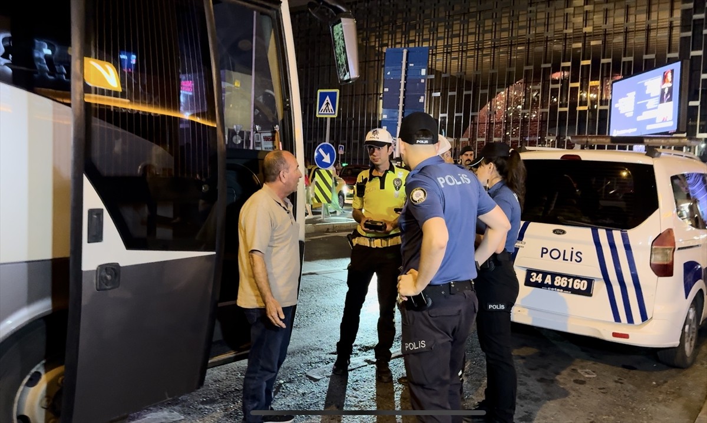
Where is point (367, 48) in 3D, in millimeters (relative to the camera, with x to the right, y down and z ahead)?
(676, -7662, 25188)

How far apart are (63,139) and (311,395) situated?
240 cm

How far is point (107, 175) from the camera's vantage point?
2.44 m

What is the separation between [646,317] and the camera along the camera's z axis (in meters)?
4.05

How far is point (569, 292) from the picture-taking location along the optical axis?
4281mm

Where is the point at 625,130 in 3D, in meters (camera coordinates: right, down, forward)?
(6.01, -1.79, 11.85)

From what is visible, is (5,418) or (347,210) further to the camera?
(347,210)

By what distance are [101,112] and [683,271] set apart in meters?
4.20

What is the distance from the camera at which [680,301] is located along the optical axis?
417 cm

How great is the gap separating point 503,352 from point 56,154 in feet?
8.53

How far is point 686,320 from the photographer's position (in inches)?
173

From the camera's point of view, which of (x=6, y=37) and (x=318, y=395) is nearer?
(x=6, y=37)

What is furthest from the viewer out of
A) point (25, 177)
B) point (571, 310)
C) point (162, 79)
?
point (571, 310)

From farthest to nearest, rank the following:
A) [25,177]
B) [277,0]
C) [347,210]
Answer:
[347,210]
[277,0]
[25,177]

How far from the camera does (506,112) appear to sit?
2130cm

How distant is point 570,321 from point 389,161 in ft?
6.31

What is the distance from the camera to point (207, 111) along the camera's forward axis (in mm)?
2898

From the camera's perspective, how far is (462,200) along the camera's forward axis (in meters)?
2.55

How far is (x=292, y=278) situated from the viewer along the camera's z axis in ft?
10.3

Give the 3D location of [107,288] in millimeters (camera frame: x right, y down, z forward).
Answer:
(-1097, 345, 2396)

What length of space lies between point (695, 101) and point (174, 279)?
15570 mm

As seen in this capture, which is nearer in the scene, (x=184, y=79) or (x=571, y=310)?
(x=184, y=79)

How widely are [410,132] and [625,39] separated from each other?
1759 cm
